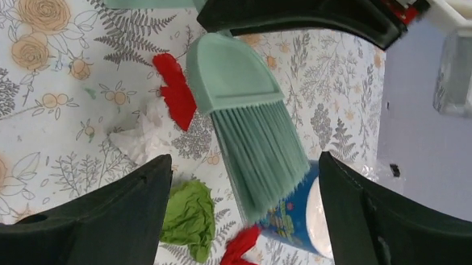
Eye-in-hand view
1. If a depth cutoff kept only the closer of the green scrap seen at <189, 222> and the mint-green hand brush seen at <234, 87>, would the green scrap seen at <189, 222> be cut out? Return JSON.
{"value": "yes"}
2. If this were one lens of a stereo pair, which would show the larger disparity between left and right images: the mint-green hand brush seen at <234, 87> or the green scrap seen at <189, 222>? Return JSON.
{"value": "the mint-green hand brush"}
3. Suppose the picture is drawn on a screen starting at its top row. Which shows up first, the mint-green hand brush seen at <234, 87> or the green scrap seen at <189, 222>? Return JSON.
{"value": "the mint-green hand brush"}
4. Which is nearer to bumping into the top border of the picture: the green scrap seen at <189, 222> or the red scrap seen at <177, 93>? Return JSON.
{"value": "the red scrap"}
